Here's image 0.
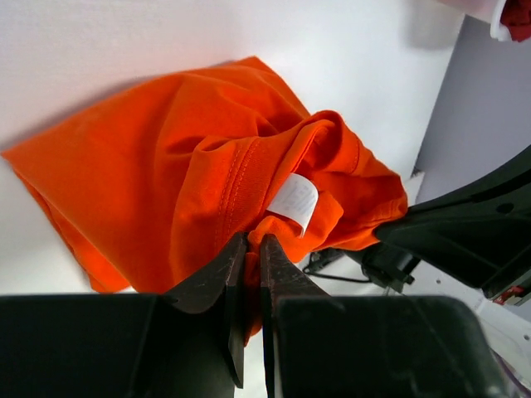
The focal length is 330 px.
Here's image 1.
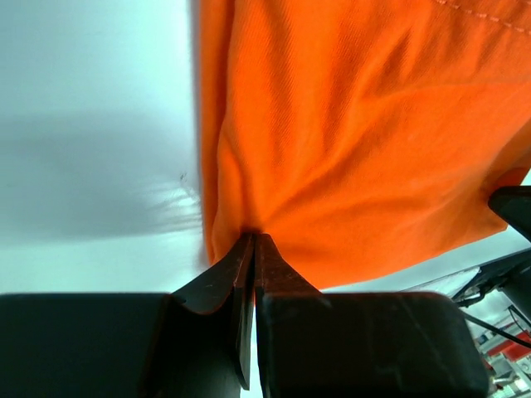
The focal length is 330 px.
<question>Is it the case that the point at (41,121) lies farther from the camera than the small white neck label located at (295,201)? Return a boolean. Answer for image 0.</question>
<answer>true</answer>
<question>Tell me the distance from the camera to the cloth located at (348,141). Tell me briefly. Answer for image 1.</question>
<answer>The cloth located at (348,141) sits about 5.3 inches away.</answer>
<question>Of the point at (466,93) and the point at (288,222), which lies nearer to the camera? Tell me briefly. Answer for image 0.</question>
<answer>The point at (288,222), by the look of it.</answer>
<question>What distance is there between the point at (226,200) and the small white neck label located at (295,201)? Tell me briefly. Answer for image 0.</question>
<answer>Around 1.3 inches.</answer>
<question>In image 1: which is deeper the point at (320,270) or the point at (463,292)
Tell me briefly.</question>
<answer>Looks like the point at (463,292).</answer>
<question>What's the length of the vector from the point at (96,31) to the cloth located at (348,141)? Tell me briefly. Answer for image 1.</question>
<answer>My estimate is 3.8 inches.</answer>
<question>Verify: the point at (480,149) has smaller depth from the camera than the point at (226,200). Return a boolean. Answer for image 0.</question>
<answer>false</answer>
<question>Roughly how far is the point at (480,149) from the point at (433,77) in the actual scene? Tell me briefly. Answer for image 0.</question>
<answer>It comes to 7.6 inches.</answer>
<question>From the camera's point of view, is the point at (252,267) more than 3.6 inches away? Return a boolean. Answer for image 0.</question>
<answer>true</answer>
